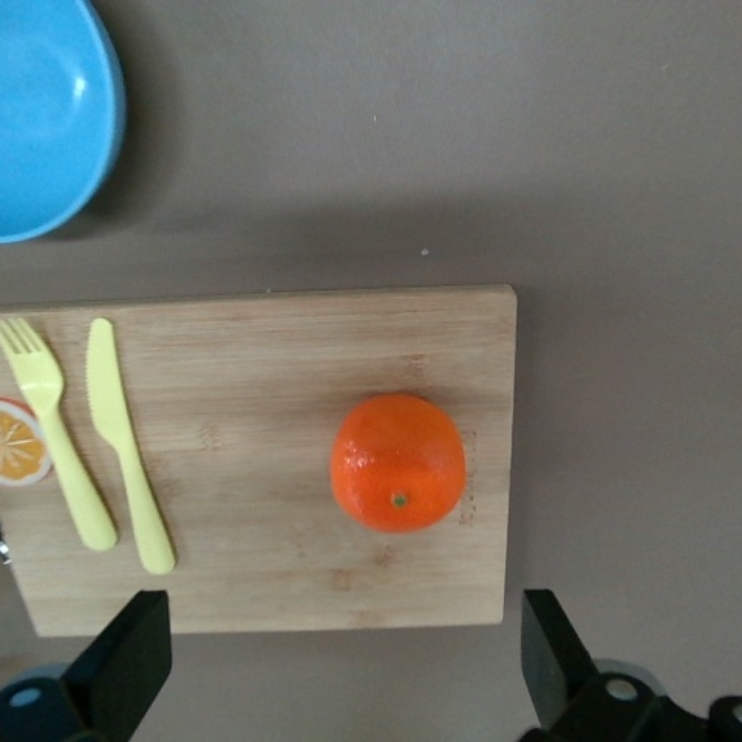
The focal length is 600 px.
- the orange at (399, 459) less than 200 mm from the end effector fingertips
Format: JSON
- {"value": true}
